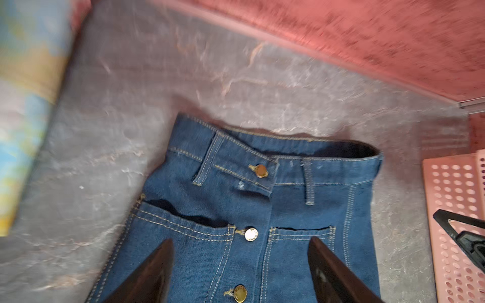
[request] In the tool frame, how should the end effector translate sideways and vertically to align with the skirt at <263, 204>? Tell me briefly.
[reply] It's 3.0 centimeters right and 7.7 centimeters down.
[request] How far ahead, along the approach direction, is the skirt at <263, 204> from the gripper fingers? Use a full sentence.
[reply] The approach depth from the fingertips to the skirt at <263, 204> is about 11.2 centimeters.
